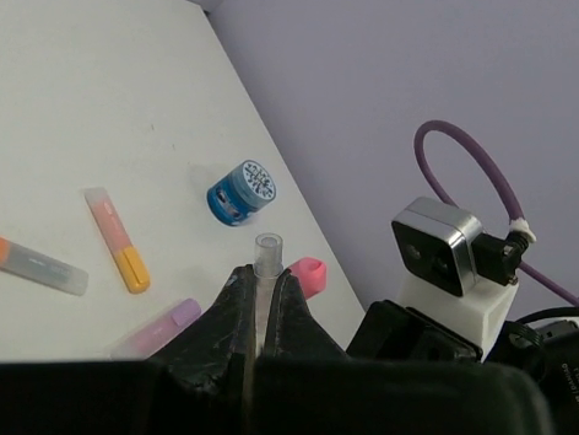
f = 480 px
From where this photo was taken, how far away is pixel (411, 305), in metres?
0.264 m

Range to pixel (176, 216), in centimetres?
58.5 cm

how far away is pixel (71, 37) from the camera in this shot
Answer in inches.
23.9 in

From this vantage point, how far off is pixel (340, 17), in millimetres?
848 mm

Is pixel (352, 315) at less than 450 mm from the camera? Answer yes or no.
No

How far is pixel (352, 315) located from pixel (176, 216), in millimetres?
359 mm

